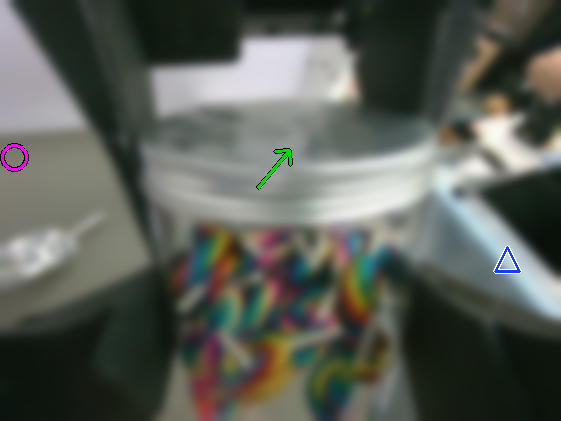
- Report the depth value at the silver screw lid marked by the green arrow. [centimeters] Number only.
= 7.4
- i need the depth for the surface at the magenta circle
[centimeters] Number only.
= 55.0
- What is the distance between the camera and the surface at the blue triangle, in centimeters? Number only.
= 76.3
